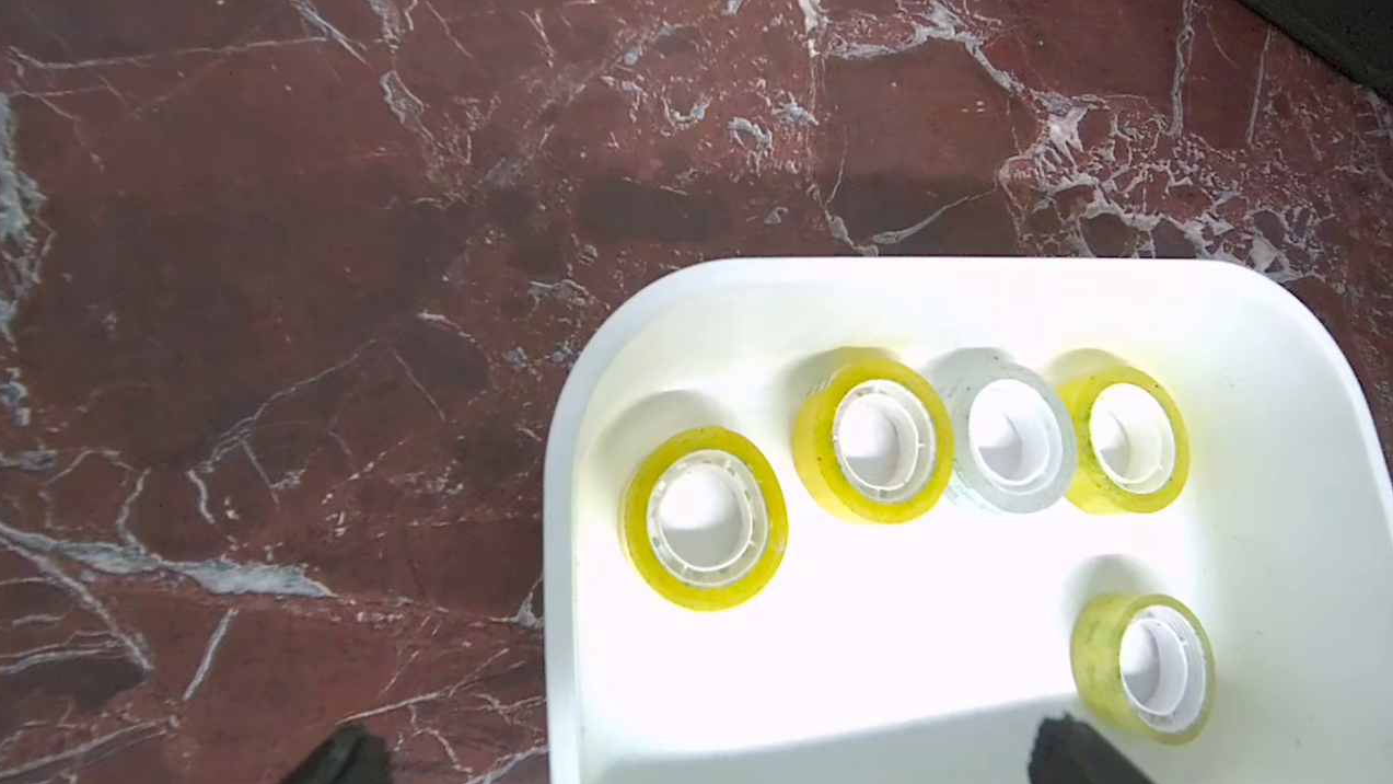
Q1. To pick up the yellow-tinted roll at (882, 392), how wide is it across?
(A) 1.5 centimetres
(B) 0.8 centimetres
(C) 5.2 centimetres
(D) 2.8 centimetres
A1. (C)

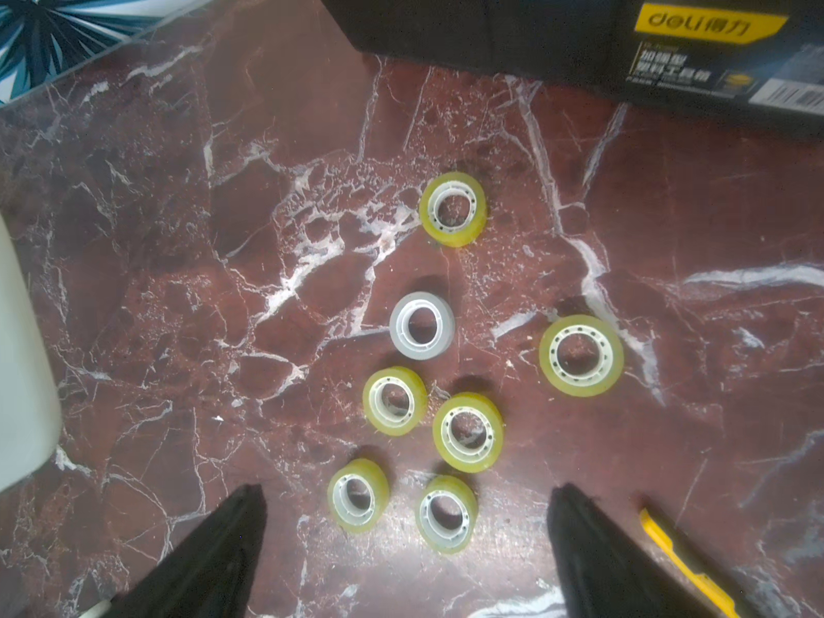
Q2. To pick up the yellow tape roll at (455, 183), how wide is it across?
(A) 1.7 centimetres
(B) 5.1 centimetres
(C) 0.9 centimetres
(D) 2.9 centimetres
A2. (B)

